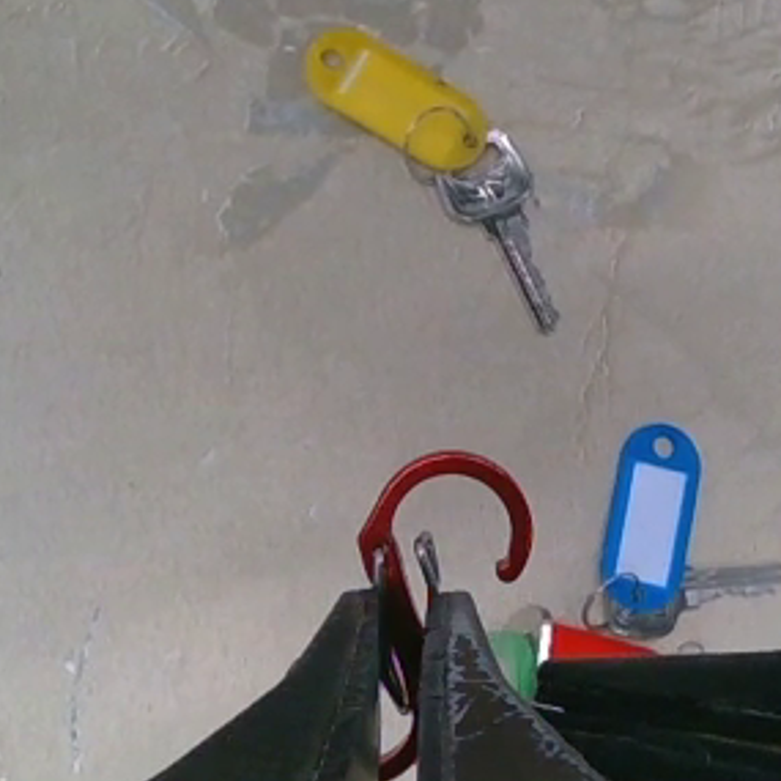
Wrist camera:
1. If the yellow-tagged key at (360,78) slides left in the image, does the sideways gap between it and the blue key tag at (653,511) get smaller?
No.
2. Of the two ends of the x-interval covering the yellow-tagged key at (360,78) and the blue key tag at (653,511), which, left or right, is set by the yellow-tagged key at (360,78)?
Left.
